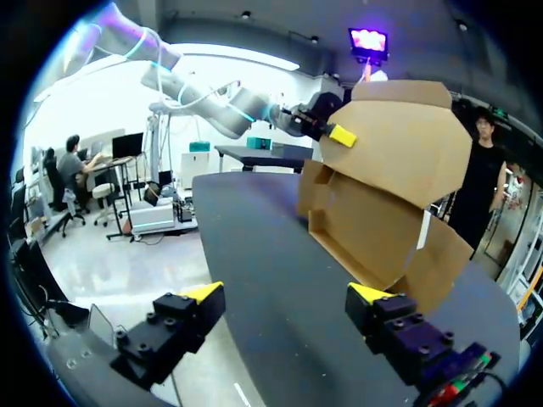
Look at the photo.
Q: Find the depth of the box located at x=382, y=170. Roughly is fine.
A: The camera is 20 centimeters from the box located at x=382, y=170.
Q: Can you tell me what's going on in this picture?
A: A fisheye view of a bright workspace shows a robot arm with a yellow-tipped gripper at an open cardboard box on a dark table, with people in the background.
Q: State how much farther from the camera the spot at pixel x=365, y=161 is than the spot at pixel x=394, y=146. Roughly is fine.
A: 4 centimeters more distance.
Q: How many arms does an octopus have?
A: An octopus has eight arms.
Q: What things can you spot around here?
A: I can see a robot arm, a cardboard box, a dark table, black grippers with yellow tips, a monitor, chairs and two people.
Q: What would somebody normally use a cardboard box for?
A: Packing, storing or shipping things.
Q: Which is the more faraway one, the spot at pixel x=396, y=172 or the spot at pixel x=159, y=107?
A: The spot at pixel x=159, y=107, by depth.
